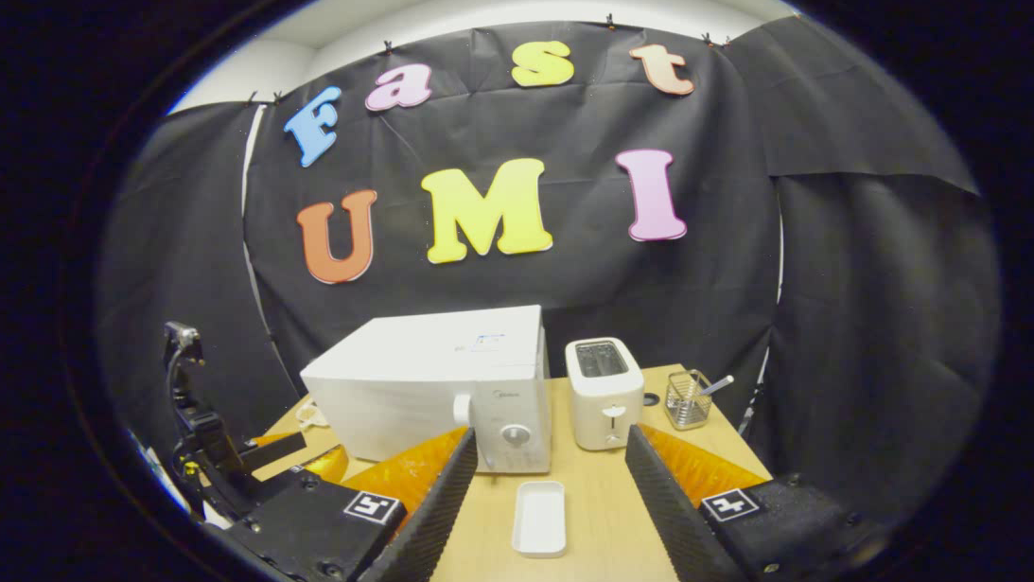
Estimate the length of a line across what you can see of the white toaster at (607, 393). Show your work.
Real span ~ 12.2 cm
Opposite edges: (571, 397), (644, 389)
Span in the image = sqrt((644 - 571)**2 + (397 - 389)**2) = 73 px
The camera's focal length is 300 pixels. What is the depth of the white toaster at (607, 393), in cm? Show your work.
Depth = focal length * real span / span in the image = 300 * 12.2 / 73 = 50.1 cm
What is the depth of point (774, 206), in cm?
70.8
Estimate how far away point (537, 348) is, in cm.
47.7
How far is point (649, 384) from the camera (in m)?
0.71
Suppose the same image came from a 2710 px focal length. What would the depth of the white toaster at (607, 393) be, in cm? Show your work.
Depth = focal length * real span / span in the image = 2710 * 12.2 / 73 = 452.9 cm
